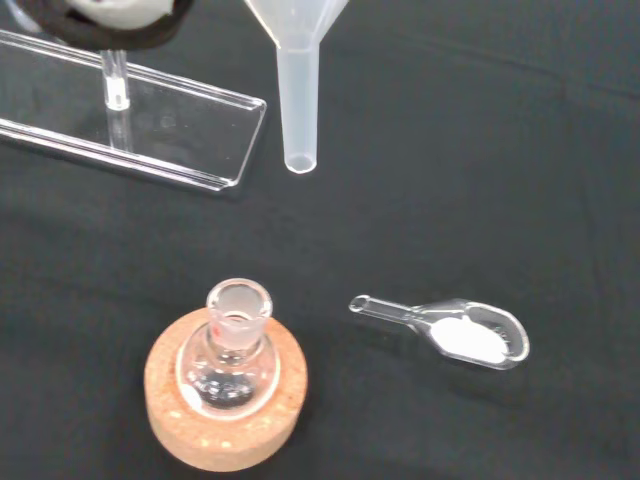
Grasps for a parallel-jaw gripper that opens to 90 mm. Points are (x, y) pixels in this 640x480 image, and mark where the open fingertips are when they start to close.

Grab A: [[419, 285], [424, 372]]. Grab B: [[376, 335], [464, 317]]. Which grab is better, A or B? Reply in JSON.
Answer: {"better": "A", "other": "finger_hits_object"}

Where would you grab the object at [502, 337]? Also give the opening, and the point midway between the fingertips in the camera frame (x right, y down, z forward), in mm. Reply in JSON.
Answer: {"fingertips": [[431, 368], [435, 292]], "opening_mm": 55, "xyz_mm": [67, 53, 371]}

